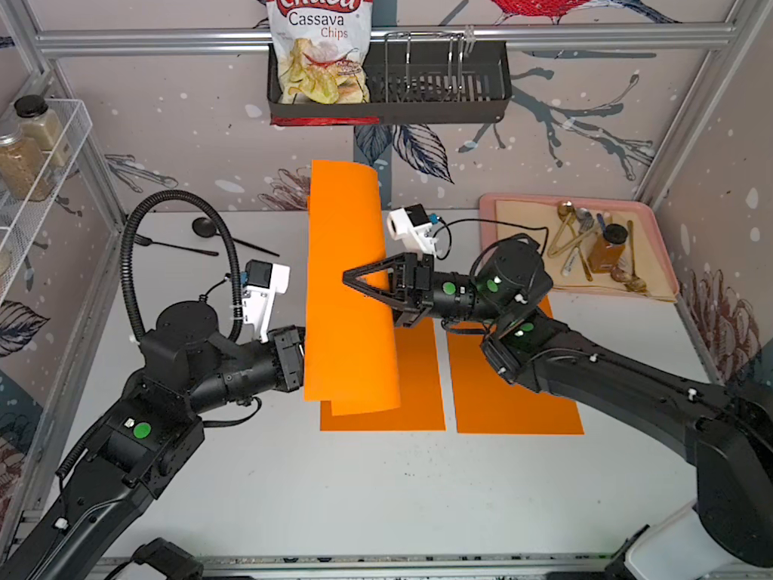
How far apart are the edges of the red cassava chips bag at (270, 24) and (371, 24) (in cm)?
15.7
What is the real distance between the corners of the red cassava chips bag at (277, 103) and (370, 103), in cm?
15.4
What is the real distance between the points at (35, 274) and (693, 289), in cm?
125.3
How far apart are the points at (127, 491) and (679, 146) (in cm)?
114.0
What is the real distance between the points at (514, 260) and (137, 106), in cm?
82.9
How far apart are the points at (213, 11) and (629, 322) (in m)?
0.948
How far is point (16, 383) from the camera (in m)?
0.920
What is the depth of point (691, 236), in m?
1.110
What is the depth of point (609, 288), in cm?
108.5
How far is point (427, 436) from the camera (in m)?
0.907
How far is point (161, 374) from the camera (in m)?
0.506
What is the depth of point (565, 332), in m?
0.618
